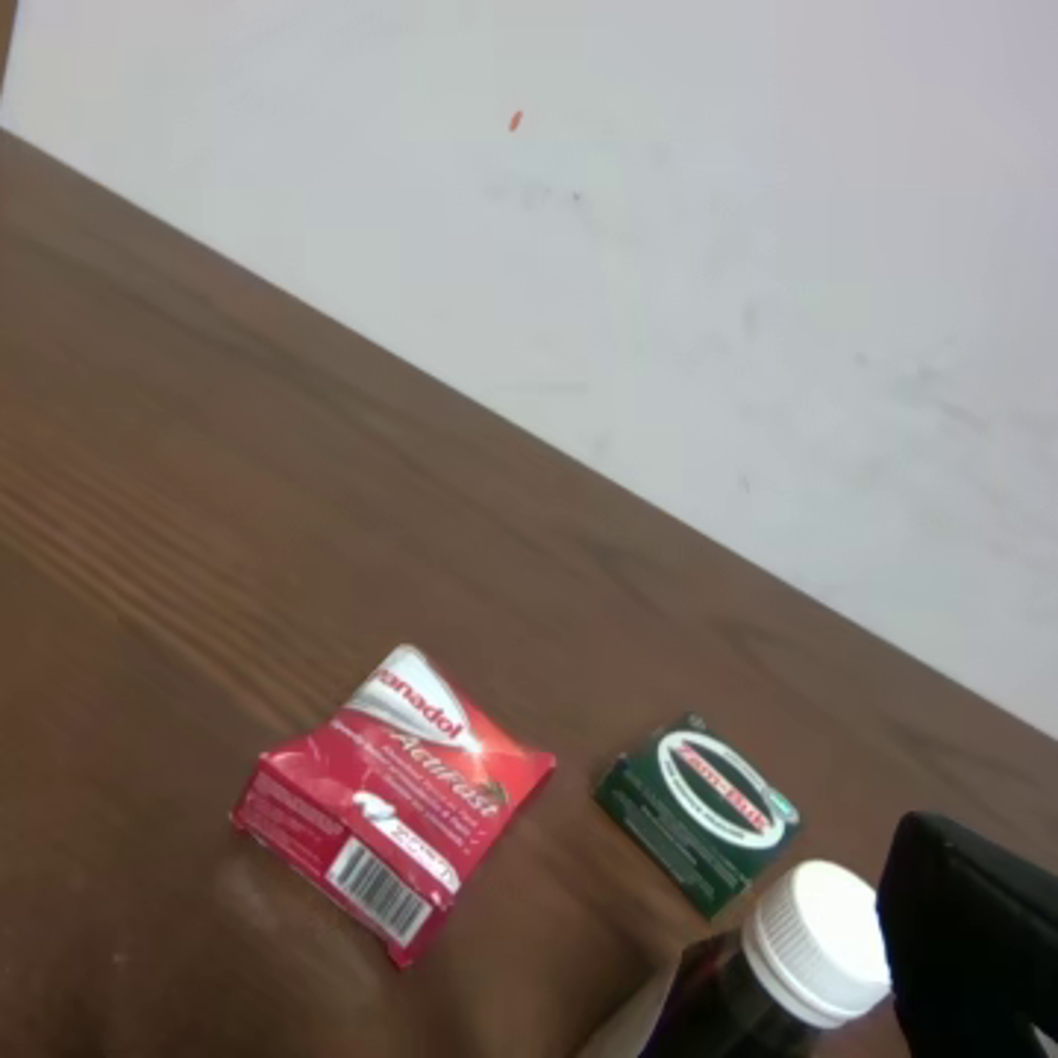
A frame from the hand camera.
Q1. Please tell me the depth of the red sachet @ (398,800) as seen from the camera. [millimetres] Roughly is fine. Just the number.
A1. 284

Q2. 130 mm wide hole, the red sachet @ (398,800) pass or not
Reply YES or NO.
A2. YES

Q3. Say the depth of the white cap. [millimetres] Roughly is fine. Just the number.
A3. 203

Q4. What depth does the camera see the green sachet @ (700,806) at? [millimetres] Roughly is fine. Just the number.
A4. 356

